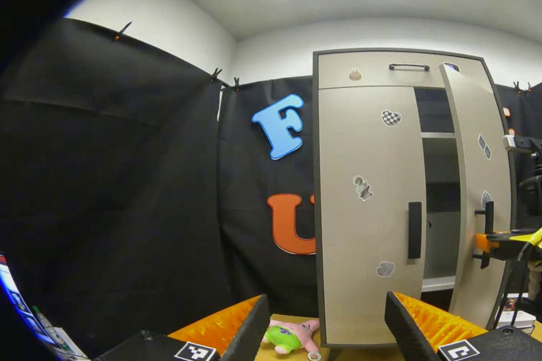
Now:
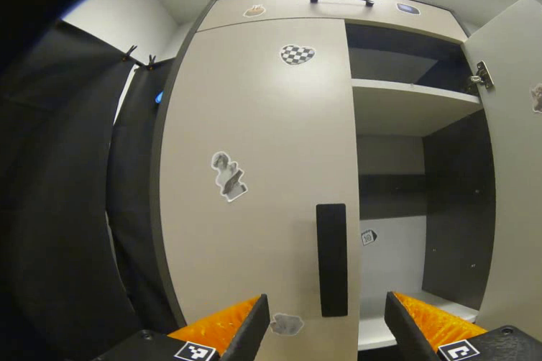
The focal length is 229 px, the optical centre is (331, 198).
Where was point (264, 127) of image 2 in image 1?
[379, 163]
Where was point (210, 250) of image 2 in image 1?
[350, 227]
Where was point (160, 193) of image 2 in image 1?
[320, 197]
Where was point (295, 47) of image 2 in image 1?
[389, 112]
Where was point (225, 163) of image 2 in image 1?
[361, 181]
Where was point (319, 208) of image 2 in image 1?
[410, 204]
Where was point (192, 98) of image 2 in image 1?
[334, 144]
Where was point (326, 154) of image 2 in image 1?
[411, 178]
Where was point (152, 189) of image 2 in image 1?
[314, 194]
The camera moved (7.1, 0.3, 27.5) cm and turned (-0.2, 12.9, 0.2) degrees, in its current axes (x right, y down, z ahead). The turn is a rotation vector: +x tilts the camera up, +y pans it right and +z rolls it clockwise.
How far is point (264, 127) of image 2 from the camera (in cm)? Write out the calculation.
In image 1: (379, 163)
Lens distortion: too large to triangulate
Depth by eye ≈ 25.0 cm
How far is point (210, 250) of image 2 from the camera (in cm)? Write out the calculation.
In image 1: (350, 227)
Lens distortion: too large to triangulate
Depth by eye ≈ 24.4 cm
